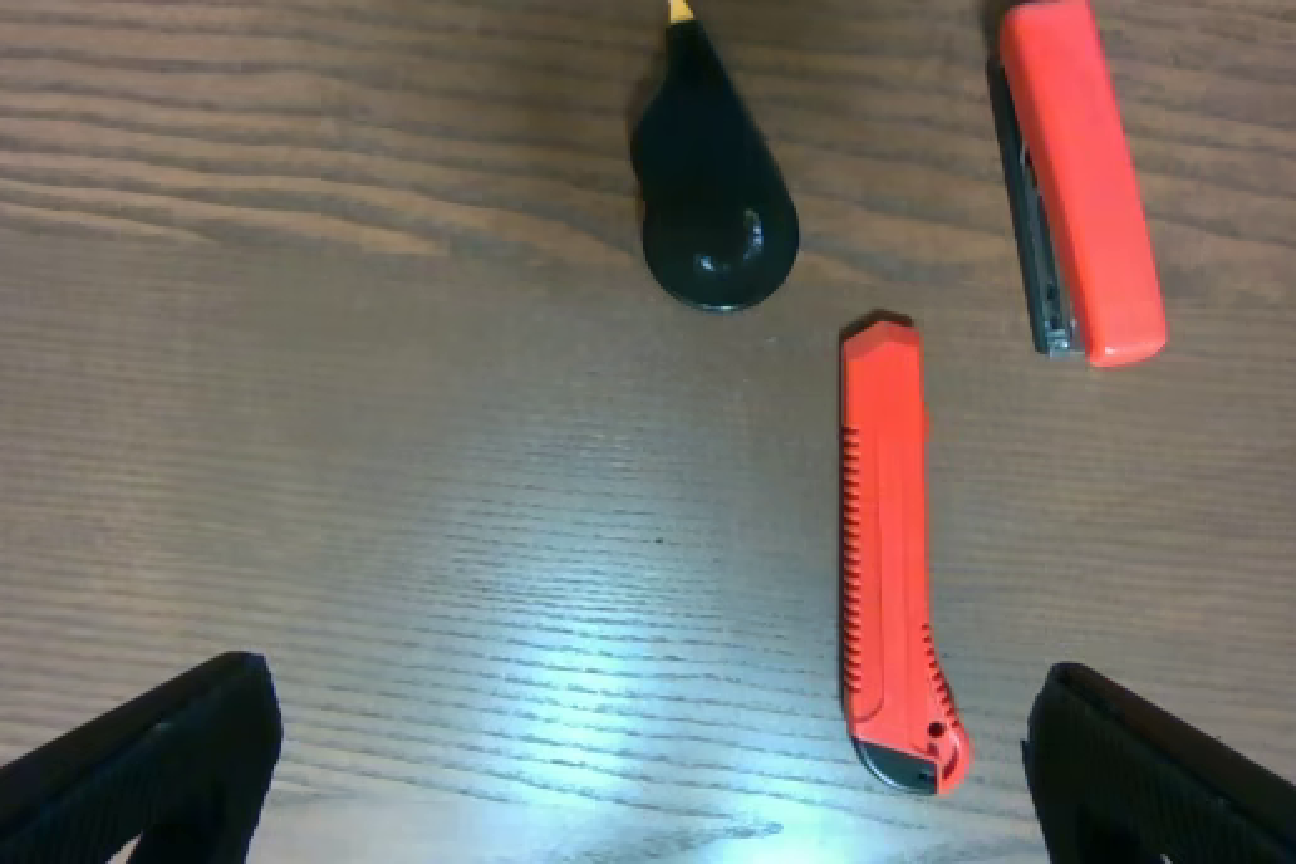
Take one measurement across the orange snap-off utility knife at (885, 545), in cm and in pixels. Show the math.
True span ≈ 14.4 cm
Endpoints: (859, 333), (916, 789)
Span in the image = √((916 - 859)² + (789 - 333)²) = 460 px
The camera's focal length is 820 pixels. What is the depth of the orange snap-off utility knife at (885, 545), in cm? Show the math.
Distance = focal length · true span / span in the image = 820 · 14.4 / 460 = 25.7 cm
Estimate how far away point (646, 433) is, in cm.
26.4
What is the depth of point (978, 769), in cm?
27.0
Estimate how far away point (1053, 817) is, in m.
0.089
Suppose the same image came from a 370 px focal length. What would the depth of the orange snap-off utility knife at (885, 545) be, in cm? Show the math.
Distance = focal length · true span / span in the image = 370 · 14.4 / 460 = 11.6 cm
